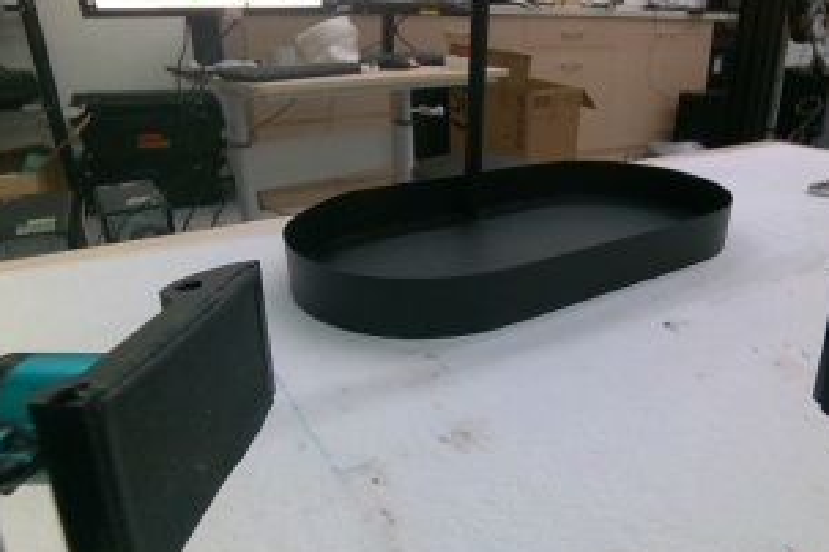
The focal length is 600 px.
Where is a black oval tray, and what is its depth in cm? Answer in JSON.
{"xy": [507, 274], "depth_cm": 27.2}
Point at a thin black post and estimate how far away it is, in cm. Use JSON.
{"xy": [477, 69], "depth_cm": 38.3}
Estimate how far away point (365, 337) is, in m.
0.274
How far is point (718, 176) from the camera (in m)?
0.563
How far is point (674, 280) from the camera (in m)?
0.336
